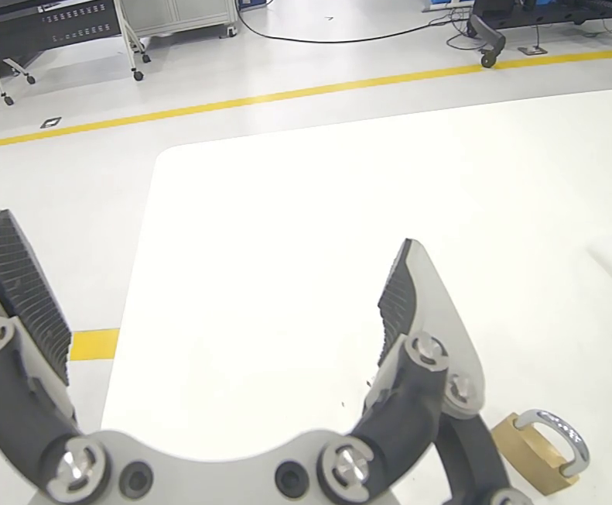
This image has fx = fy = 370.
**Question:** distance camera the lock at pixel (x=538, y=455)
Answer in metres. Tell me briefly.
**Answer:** Approximately 0.25 metres.

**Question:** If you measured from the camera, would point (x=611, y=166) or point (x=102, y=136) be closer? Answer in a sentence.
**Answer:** It's point (x=611, y=166).

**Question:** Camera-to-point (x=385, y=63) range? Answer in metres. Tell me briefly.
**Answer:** 2.30 metres from the camera.

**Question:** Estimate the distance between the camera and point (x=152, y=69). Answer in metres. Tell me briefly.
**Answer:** Somewhere near 2.57 metres.

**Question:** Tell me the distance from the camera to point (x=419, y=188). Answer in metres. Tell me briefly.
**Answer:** Around 0.43 metres.

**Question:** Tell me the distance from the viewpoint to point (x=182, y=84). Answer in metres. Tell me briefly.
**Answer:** 2.34 metres.

